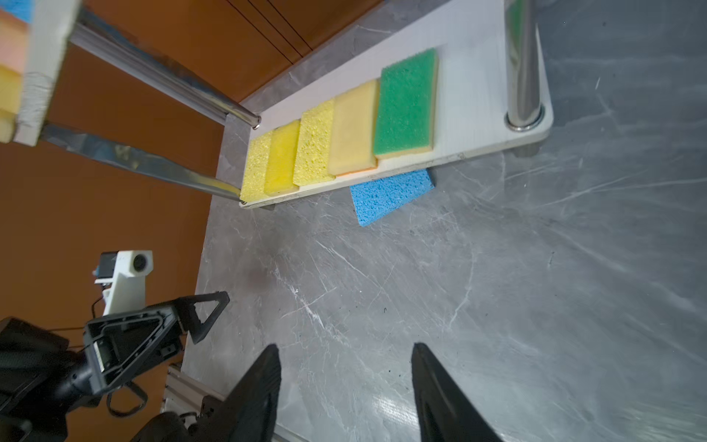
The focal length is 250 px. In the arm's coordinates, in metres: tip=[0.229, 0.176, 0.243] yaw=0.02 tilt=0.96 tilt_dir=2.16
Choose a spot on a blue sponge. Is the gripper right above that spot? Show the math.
Blue sponge: at (381, 195)
Where the gripper would land: (474, 314)
Gap right in the image ≈ -0.100 m
Gap up in the image ≈ 0.151 m
Image right, in the arm's axes = (cos(yaw), sin(yaw)) = (cos(0.02), sin(0.02)) = (1.000, 0.020)
Image up, in the arm's axes = (-sin(yaw), cos(yaw)) = (-0.020, 1.000)
Move = gap right × image right + gap up × image up = -0.100 × (1.000, 0.020) + 0.151 × (-0.020, 1.000) = (-0.103, 0.149) m
Target = tip + move = (0.229, 0.176) + (-0.103, 0.149) = (0.126, 0.325) m
Distance to move = √((-0.103)² + 0.149²) = 0.181 m
Lined up (within 0.02 m)? 0.181 ≥ 0.02, so no
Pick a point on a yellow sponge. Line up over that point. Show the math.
Yellow sponge: at (317, 118)
Where the gripper would land: (474, 314)
Gap right in the image ≈ -0.170 m
Gap up in the image ≈ 0.268 m
Image right, in the arm's axes = (cos(yaw), sin(yaw)) = (cos(0.02), sin(0.02)) = (1.000, 0.020)
Image up, in the arm's axes = (-sin(yaw), cos(yaw)) = (-0.020, 1.000)
Move = gap right × image right + gap up × image up = -0.170 × (1.000, 0.020) + 0.268 × (-0.020, 1.000) = (-0.175, 0.265) m
Target = tip + move = (0.229, 0.176) + (-0.175, 0.265) = (0.054, 0.441) m
Distance to move = √((-0.175)² + 0.265²) = 0.318 m
Lined up before moving (within 0.02 m)? 0.318 ≥ 0.02, so no
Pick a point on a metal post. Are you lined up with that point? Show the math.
Metal post: at (526, 111)
Where the gripper would land: (474, 314)
Gap right in the image ≈ 0.080 m
Gap up in the image ≈ 0.159 m
Image right, in the arm's axes = (cos(yaw), sin(yaw)) = (cos(0.02), sin(0.02)) = (1.000, 0.020)
Image up, in the arm's axes = (-sin(yaw), cos(yaw)) = (-0.020, 1.000)
Move = gap right × image right + gap up × image up = 0.080 × (1.000, 0.020) + 0.159 × (-0.020, 1.000) = (0.077, 0.161) m
Target = tip + move = (0.229, 0.176) + (0.077, 0.161) = (0.306, 0.337) m
Distance to move = √(0.077² + 0.161²) = 0.178 m
Lined up (within 0.02 m)? 0.178 ≥ 0.02, so no
